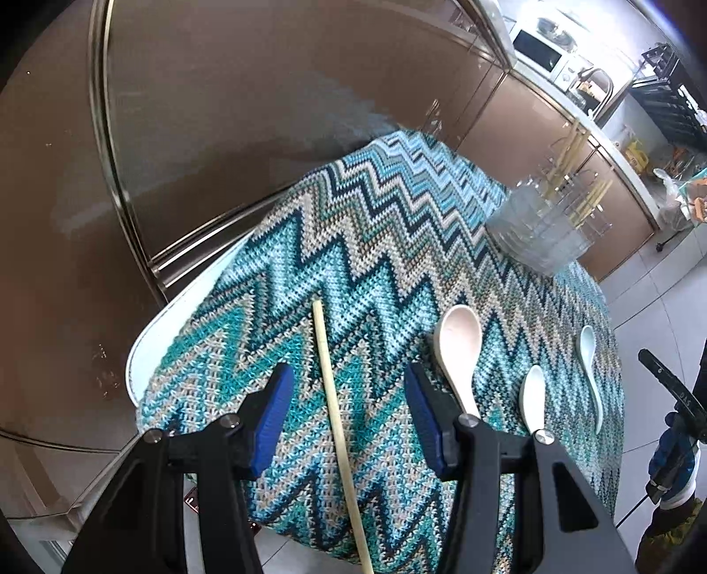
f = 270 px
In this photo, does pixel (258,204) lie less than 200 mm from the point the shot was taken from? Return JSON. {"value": false}
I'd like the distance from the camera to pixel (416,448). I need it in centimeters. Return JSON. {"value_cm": 14.8}
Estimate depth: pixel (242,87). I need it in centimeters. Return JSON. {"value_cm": 13.8}
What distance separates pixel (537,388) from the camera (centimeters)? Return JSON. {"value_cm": 18.8}
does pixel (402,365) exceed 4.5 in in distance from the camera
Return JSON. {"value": true}
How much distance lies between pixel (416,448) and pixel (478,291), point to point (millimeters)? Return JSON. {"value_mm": 163}
